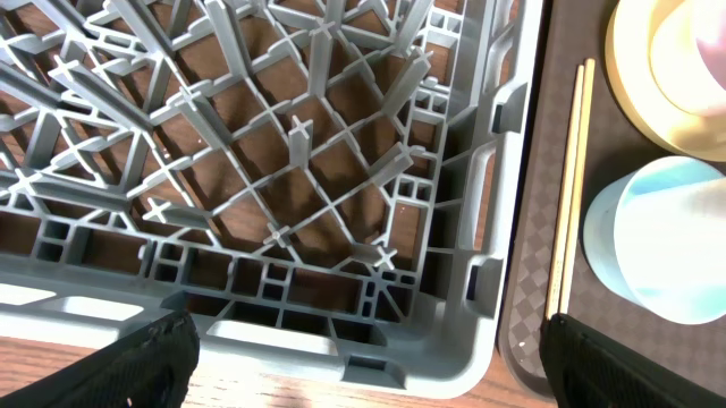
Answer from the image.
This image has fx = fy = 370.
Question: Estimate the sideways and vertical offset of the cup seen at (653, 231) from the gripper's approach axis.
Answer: Right 7.5 inches, then down 1.9 inches.

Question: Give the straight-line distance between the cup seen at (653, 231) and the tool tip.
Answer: About 9.4 inches.

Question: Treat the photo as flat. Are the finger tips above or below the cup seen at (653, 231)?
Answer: Below.

